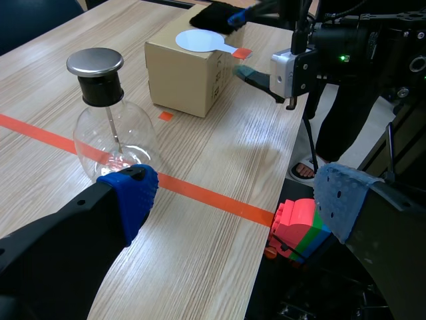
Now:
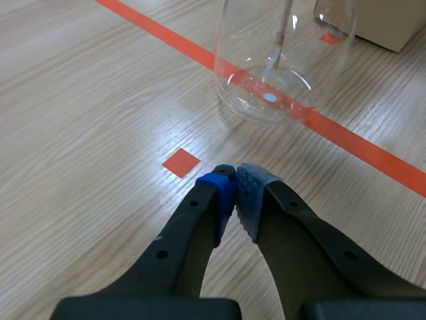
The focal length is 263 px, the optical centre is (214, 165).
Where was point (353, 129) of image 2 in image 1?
[178, 177]
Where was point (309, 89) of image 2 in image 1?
[149, 157]
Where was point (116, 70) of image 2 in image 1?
[12, 174]
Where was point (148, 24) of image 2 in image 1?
[31, 130]
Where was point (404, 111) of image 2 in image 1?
[207, 157]
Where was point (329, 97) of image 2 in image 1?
[163, 159]
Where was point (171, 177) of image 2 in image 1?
hidden
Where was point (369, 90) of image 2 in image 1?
[187, 148]
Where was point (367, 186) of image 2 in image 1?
[186, 209]
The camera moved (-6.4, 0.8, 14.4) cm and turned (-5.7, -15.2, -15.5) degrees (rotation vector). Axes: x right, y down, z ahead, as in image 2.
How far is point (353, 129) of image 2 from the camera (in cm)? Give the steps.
Same point in image 1: (178, 177)
Lens distortion: small
Corrected for the turn = (178, 177) rotated by (5.7, 15.2, 15.5) degrees = (249, 150)
Disparity in x = 249 − 353 = -104 px
Pixels from centre = 249 − 214 = 35 px
Depth = (focal length × move right − pixels from centre × move ahead) / disparity = (263 × (-6.4) − 35 × 14.4) / (-104) = (-1683.2 − 504) / (-104) = -2187.2 / (-104) = 21.0 cm
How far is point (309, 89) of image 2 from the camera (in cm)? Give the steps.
Same point in image 1: (149, 157)
Lens distortion: small
Corrected for the turn = (149, 157) rotated by (5.7, 15.2, 15.5) degrees = (227, 124)
Disparity in x = 227 − 309 = -82 px
Pixels from centre = 227 − 214 = 13 px
Depth = (focal length × move right − pixels from centre × move ahead) / disparity = (263 × (-6.4) − 13 × 14.4) / (-82) = (-1683.2 − 187.2) / (-82) = -1870.4 / (-82) = 22.8 cm
